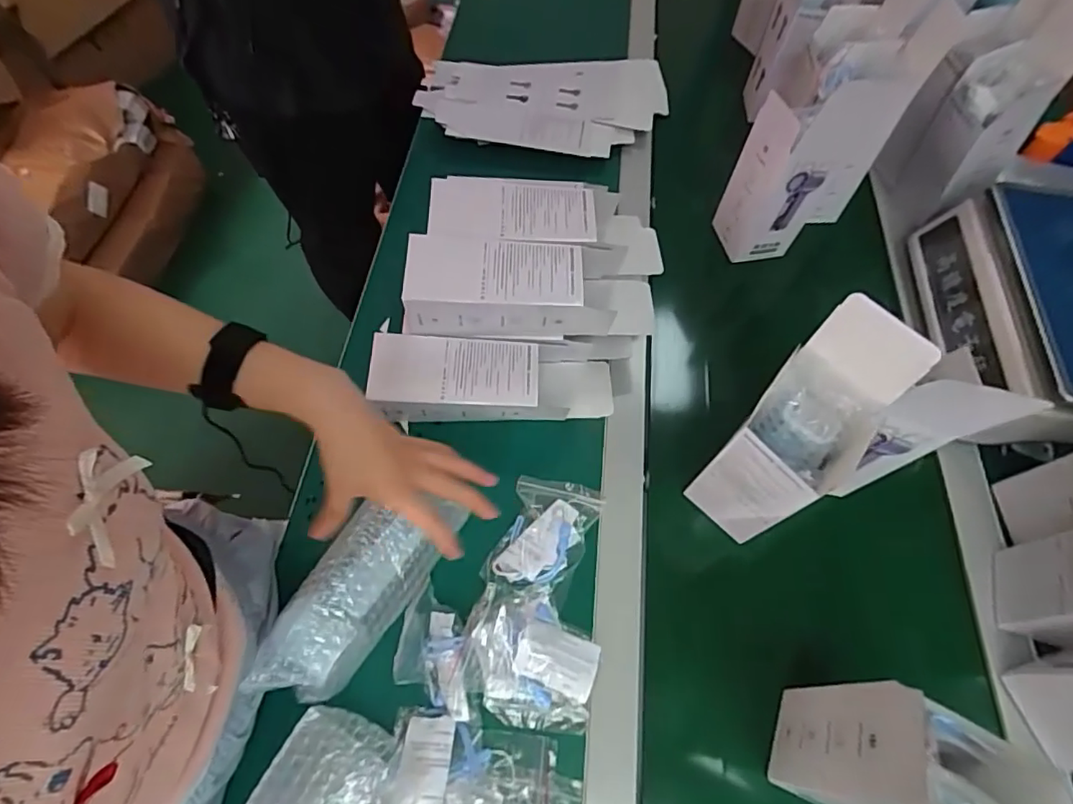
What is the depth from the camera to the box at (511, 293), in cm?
53.5
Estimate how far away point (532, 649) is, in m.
0.457
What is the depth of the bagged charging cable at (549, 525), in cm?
53.0
